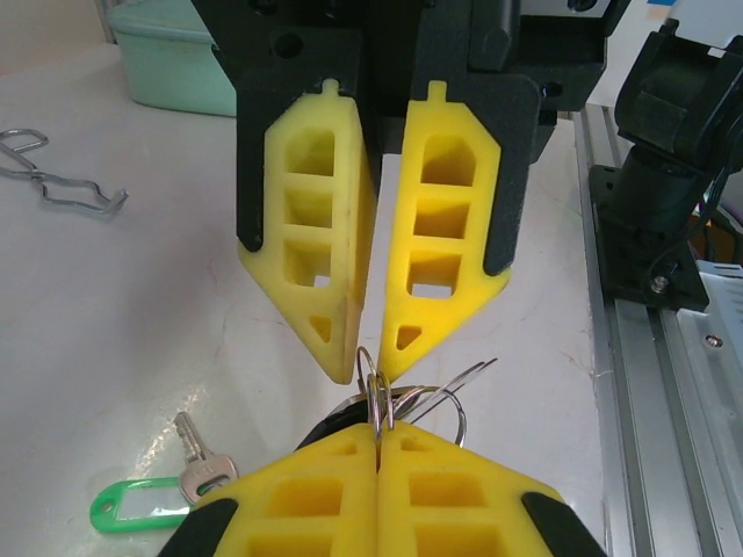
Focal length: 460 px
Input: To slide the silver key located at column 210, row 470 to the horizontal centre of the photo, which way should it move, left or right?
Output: Right.
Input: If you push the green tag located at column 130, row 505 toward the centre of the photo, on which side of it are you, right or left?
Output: Left.
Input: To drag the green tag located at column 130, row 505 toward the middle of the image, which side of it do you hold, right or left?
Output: Right.
